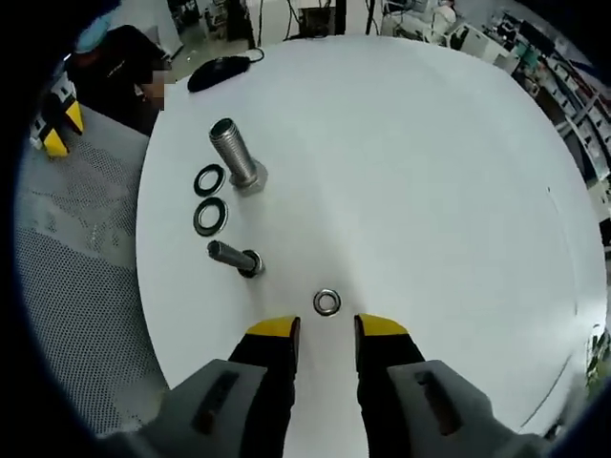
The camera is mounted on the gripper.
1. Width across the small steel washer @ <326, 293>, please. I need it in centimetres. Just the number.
1.9
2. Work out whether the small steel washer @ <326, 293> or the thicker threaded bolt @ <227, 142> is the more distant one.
small steel washer
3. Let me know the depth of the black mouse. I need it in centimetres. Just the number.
21.7
